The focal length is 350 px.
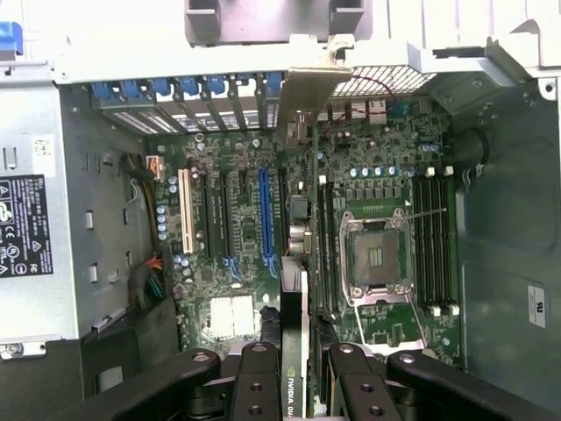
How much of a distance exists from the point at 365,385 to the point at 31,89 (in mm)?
253

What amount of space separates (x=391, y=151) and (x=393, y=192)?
0.044 m

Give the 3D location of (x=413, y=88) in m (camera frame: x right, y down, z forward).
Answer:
(0.123, -0.117, 0.317)

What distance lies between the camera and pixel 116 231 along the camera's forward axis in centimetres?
28.7

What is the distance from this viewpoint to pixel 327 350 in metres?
0.111

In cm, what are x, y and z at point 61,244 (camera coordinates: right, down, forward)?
(-13.9, 1.9, 21.9)

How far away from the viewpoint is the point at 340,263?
0.370 m

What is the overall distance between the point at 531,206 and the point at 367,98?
16.8 cm

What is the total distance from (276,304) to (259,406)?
297mm

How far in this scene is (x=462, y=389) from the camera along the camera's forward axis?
0.086 metres

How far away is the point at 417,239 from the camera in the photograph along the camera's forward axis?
14.64 inches

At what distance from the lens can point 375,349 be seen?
1.093 feet

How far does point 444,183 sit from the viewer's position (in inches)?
14.43

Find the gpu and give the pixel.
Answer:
(294, 324)

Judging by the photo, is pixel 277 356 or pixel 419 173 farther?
pixel 419 173

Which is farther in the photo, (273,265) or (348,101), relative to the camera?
(273,265)

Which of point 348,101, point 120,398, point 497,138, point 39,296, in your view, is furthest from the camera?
point 348,101

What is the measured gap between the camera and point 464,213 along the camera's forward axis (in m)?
0.364
